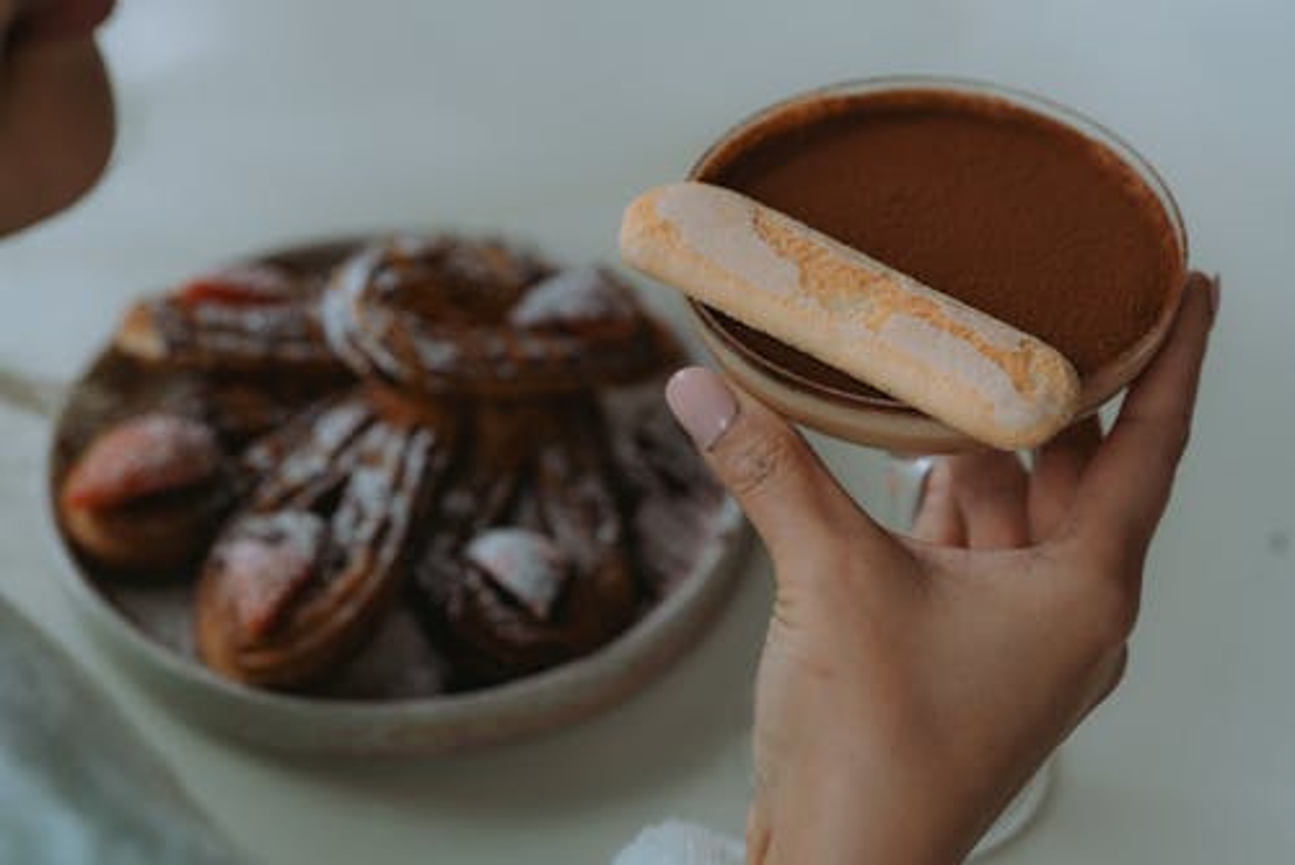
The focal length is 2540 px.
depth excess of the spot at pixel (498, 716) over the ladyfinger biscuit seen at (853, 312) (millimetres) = 189
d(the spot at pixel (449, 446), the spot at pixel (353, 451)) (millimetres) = 29
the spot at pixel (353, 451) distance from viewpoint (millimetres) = 761
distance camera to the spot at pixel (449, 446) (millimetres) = 761
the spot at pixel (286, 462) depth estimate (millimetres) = 765
